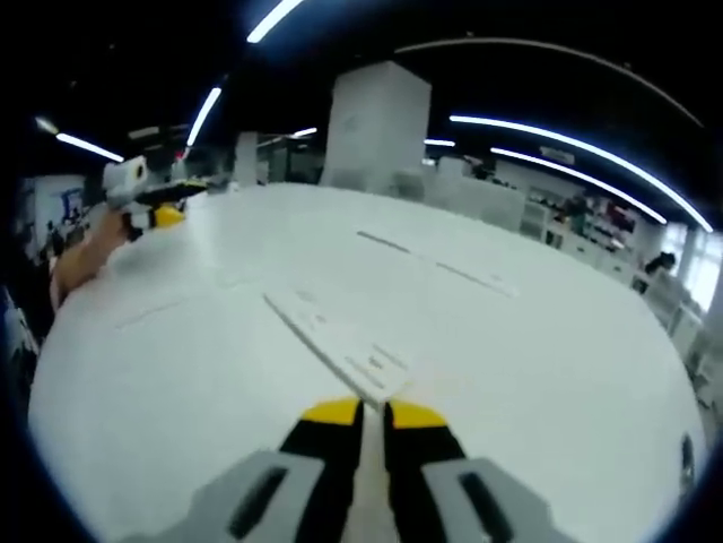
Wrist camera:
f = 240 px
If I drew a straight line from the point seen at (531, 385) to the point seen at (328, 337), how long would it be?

Around 5.8 inches, point to point.

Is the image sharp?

No, it's rather blurry.

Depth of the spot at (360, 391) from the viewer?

Close to 4.9 inches.

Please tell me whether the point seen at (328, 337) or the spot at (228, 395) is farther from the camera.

Farther: the point seen at (328, 337)

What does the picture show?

A fisheye view of a gripper with yellow-tipped jaws over a white tabletop holding flat white pieces, with another gripper at the left and a large room with strip lights behind.

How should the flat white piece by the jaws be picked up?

Grip it gently by its edges.

